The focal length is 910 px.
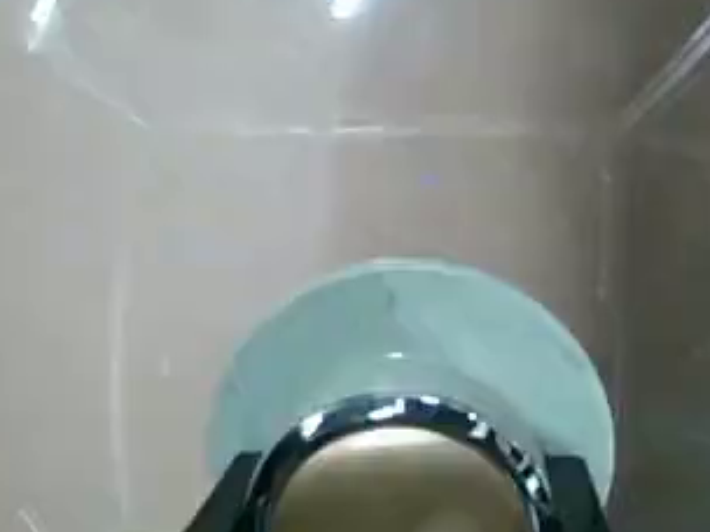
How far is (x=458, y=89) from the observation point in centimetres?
40.8

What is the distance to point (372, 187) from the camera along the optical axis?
436 mm

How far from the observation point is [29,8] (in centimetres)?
26.7

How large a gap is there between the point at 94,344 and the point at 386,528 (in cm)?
32.4

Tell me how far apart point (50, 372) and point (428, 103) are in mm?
207

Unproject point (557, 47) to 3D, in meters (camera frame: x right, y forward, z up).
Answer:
(0.088, 0.382, 0.095)

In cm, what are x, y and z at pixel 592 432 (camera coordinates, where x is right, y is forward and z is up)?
(4.1, 15.5, -2.9)

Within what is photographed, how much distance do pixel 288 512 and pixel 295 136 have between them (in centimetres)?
30.6

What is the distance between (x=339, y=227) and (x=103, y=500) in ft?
0.523

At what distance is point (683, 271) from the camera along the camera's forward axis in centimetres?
39.3

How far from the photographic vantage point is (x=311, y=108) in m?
0.399

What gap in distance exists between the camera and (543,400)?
15.2 centimetres

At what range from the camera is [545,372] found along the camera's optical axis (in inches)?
6.04

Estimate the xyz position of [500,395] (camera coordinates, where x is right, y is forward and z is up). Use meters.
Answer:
(0.024, 0.147, -0.021)

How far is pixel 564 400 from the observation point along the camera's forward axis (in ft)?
0.503

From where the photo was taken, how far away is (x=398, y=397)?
13.3 cm
